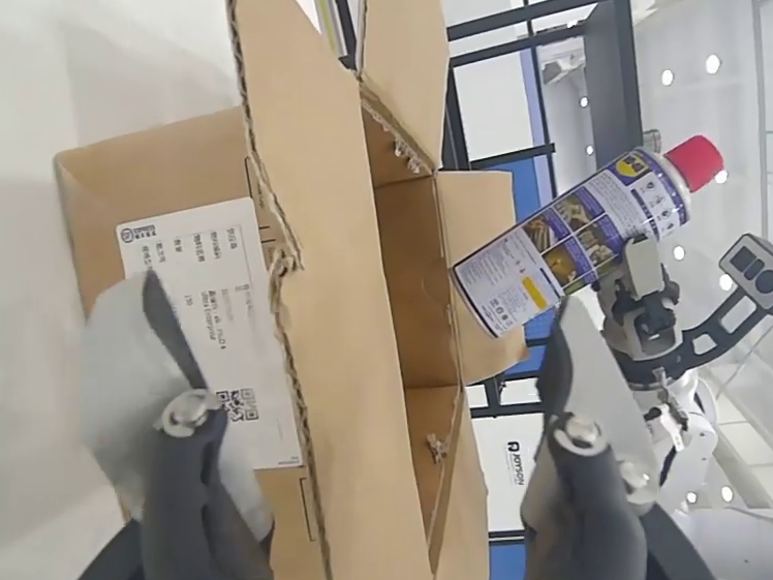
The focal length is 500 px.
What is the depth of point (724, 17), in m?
5.049
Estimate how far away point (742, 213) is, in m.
5.351
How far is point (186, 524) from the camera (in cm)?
7.4
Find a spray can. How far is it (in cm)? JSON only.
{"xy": [574, 240], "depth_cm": 33.3}
